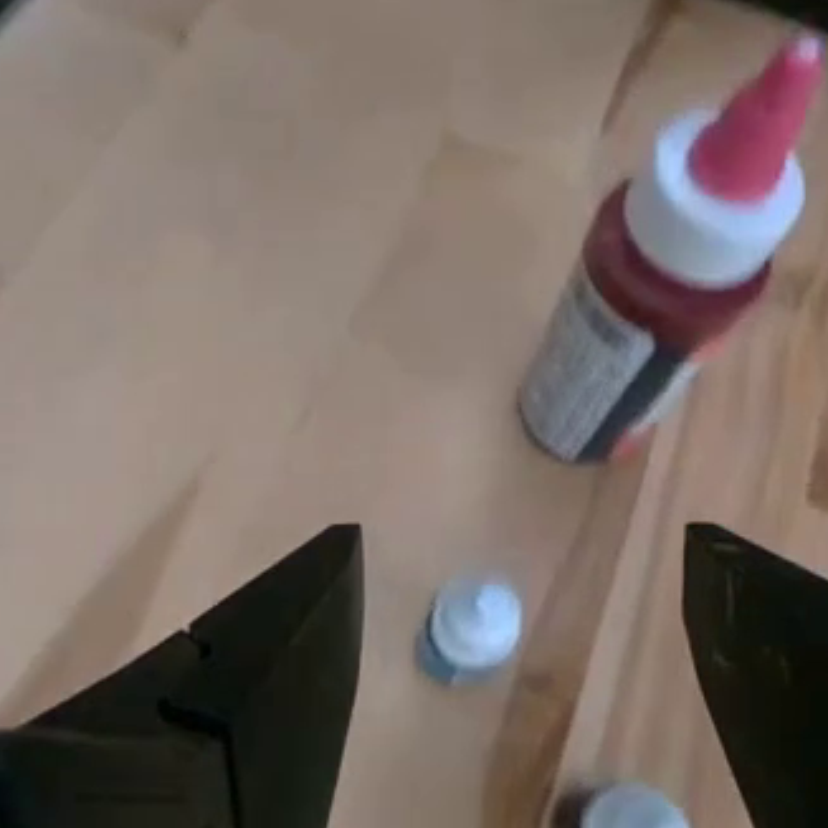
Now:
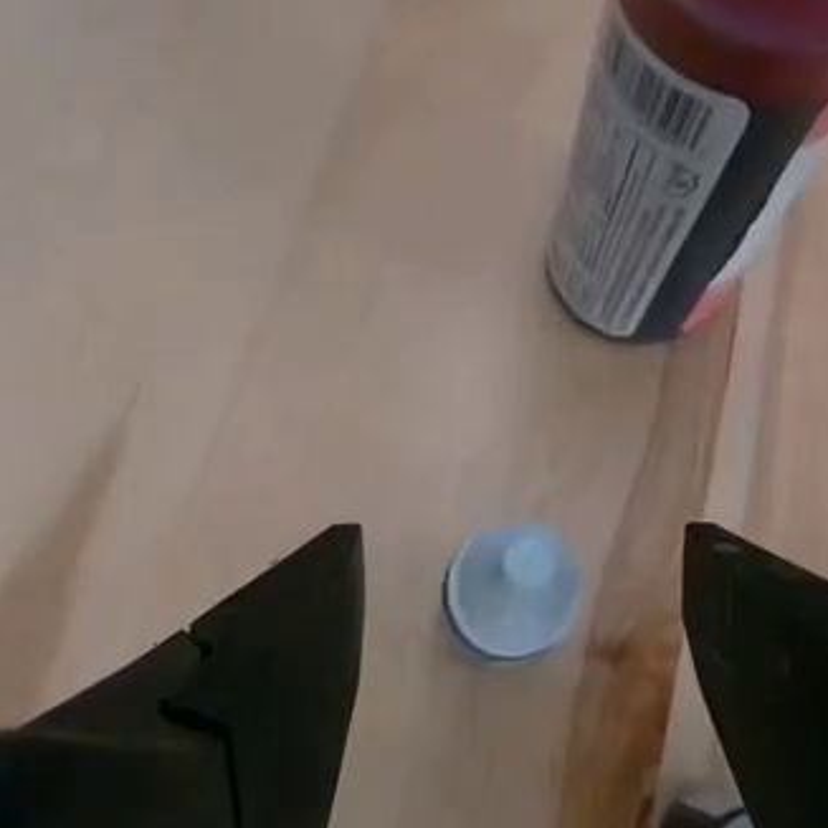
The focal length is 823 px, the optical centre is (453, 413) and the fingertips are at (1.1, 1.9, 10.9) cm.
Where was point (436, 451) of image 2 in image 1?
[427, 522]
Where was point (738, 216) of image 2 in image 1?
[647, 395]
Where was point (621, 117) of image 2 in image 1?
[578, 324]
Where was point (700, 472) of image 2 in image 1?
[611, 556]
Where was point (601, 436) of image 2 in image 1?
[544, 526]
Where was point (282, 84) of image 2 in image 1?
[339, 231]
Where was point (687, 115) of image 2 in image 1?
[617, 334]
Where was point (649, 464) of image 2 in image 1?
[576, 549]
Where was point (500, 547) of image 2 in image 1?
[472, 589]
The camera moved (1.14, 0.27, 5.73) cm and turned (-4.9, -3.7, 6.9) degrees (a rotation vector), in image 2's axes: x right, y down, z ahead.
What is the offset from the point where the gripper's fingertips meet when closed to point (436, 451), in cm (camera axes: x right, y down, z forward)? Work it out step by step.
Same point in image 1: (427, 522)
Lens distortion: small
Without the rotation = (427, 522) rotated by (4.9, 3.7, -6.9) degrees = (489, 450)
Parallax in x = 489 - 436 = 53 px
Pixels from centre = 489 - 453 = 36 px
Depth = (focal length * move right - pixels from centre * move ahead) / parallax = (823 * 1.14 - 36 * 5.73) / 53 = (938.22 - 206.28) / 53 = 731.94 / 53 = 13.8 cm
Right of the camera = (x - centre x) * depth / focal length = (436 - 453) * 13.8 / 823 = -0.3 cm
Down from the camera = (y - centre y) * depth / focal length = (451 - 413) * 13.8 / 823 = 0.6 cm
From the fingertips = (right, down, depth) - fingertips = (-0.3, 0.6, 13.8) - (1.1, 1.9, 10.9) = (-1.4, -1.3, 2.9) cm
Would the fingertips close on that exact spot? no
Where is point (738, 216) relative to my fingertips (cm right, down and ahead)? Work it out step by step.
Same point in image 1: (647, 395)
Lens distortion: small
Without the rotation = (647, 395) rotated by (4.9, 3.7, -6.9) degrees = (698, 296)
Parallax in y = 296 - 216 = 80 px
Pixels from centre = 296 - 413 = -117 px
Depth = (focal length * move down - pixels from centre * move ahead) / parallax = (823 * 0.27 - (-117) * 5.73) / 80 = (222.21 - (-670.41)) / 80 = 892.62 / 80 = 11.2 cm
Right of the camera = (x - centre x) * depth / focal length = (738 - 453) * 11.2 / 823 = 3.9 cm
Down from the camera = (y - centre y) * depth / focal length = (216 - 413) * 11.2 / 823 = -2.7 cm
From the fingertips = (right, down, depth) - fingertips = (3.9, -2.7, 11.2) - (1.1, 1.9, 10.9) = (2.8, -4.6, 0.3) cm
Would the fingertips close on that exact spot? no
